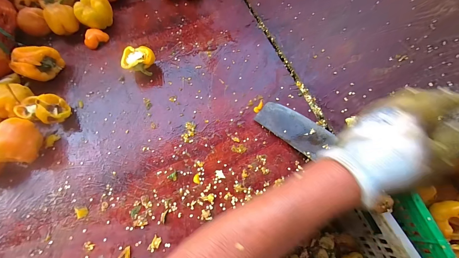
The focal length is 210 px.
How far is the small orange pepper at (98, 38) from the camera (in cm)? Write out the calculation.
Opposite edges: (84, 38), (109, 38)
Actual size ≈ 5.9 cm
Apparent size = 109 - 84 = 25 px
Depth = focal length * actual size / apparent size = 210 * 5.9 / 25 = 49.6 cm
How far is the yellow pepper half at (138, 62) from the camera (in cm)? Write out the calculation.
Opposite edges: (122, 54), (154, 63)
Actual size ≈ 7.0 cm
Apparent size = sqrt((154 - 122)^2 + (63 - 54)^2) = 33 px
Depth = focal length * actual size / apparent size = 210 * 7.0 / 33 = 44.5 cm
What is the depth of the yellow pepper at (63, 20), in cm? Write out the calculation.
Opposite edges: (45, 20), (78, 20)
Actual size ≈ 7.8 cm
Apparent size = 78 - 45 = 33 px
Depth = focal length * actual size / apparent size = 210 * 7.8 / 33 = 49.6 cm
